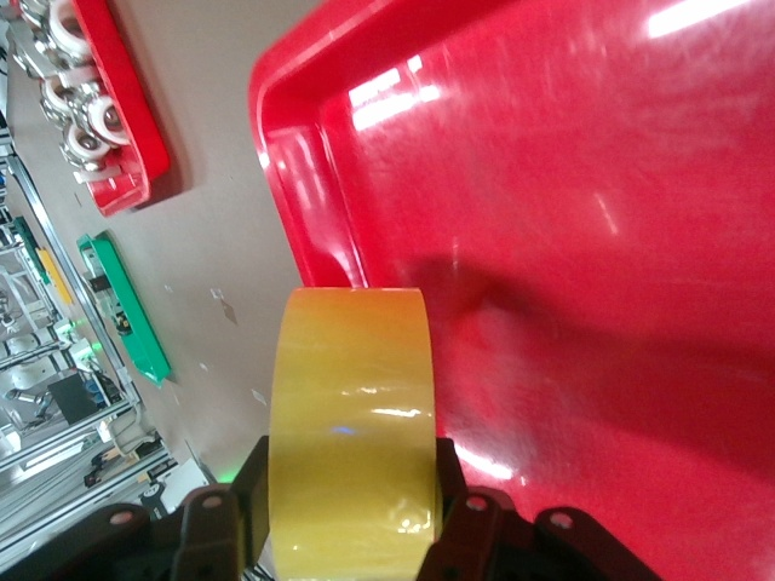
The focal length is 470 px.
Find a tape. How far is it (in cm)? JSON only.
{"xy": [351, 398], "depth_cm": 13.0}
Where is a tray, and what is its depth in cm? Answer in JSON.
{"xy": [581, 242], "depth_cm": 16.2}
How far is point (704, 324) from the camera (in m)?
0.143
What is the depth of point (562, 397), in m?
0.197
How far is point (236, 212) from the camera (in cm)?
38.0
